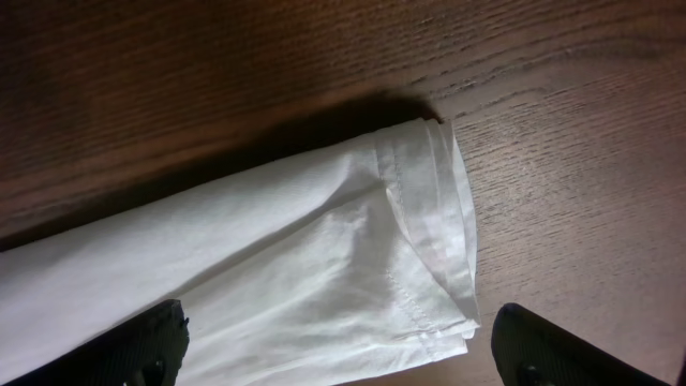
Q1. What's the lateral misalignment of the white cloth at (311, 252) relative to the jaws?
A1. Left 1.2 centimetres.

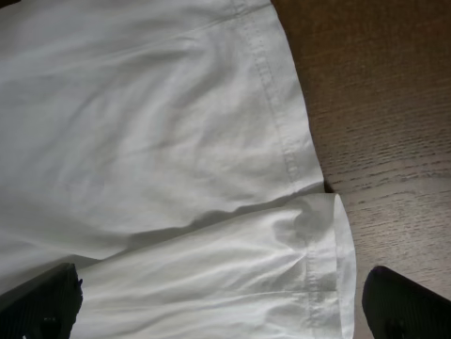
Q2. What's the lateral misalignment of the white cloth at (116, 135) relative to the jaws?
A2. Left 7.0 centimetres.

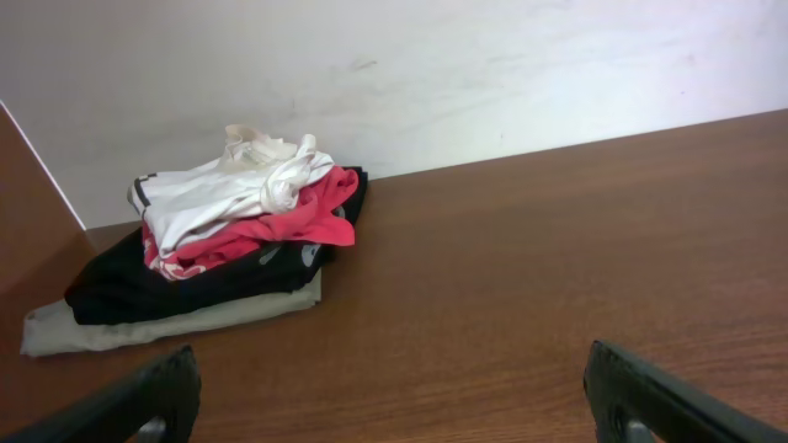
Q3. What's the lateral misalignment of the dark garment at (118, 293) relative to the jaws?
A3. Left 26.9 centimetres.

